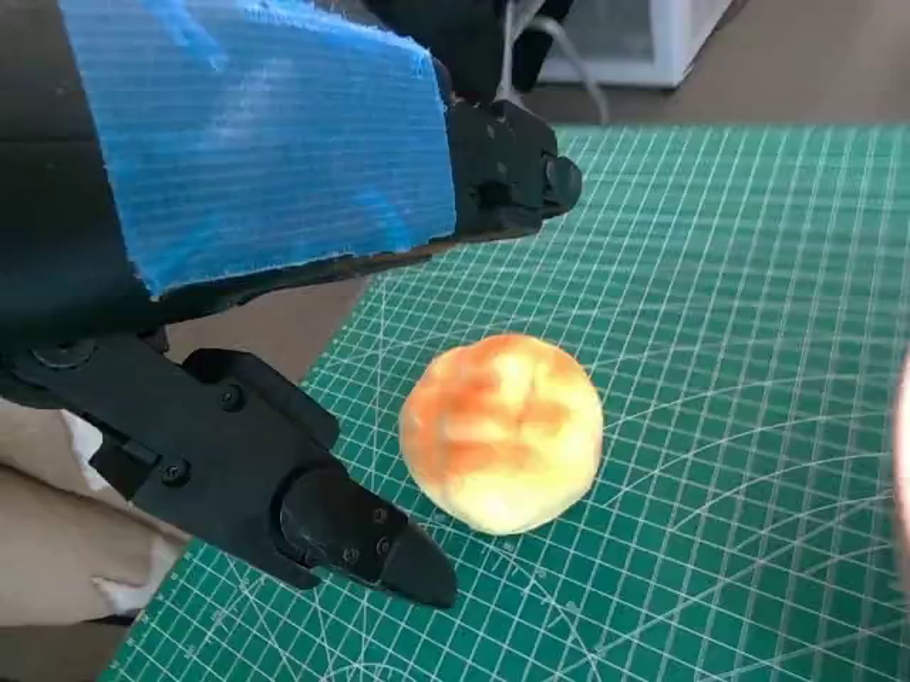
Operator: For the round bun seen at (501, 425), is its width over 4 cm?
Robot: yes
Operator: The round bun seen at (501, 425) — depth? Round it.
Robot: The round bun seen at (501, 425) has a depth from the camera of 0.19 m.
